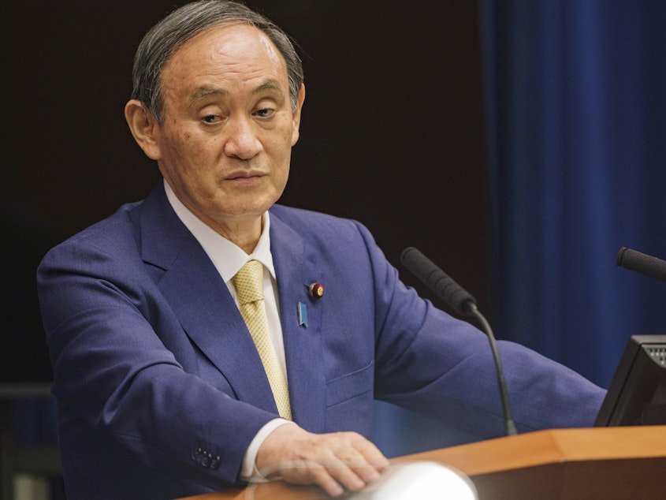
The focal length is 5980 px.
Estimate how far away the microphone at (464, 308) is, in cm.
630.6
